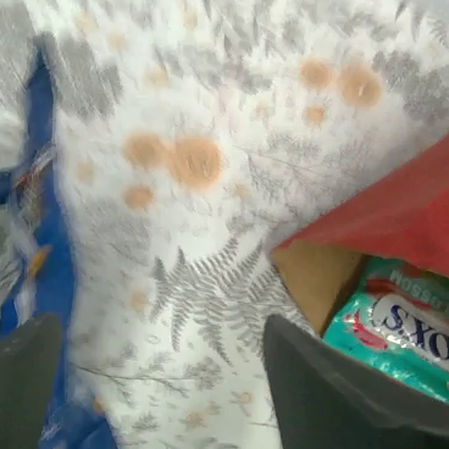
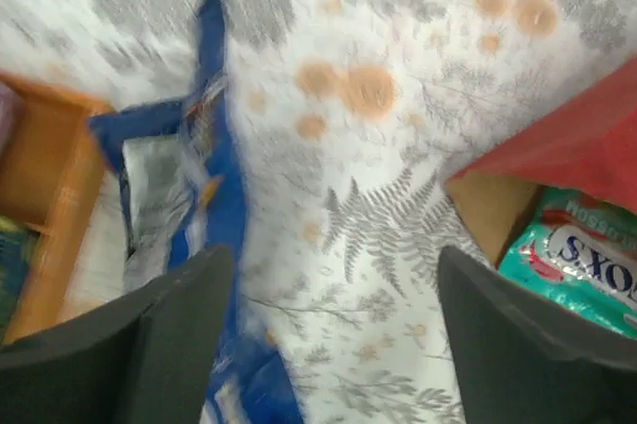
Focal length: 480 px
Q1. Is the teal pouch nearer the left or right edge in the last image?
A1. right

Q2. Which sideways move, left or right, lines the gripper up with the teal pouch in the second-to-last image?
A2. right

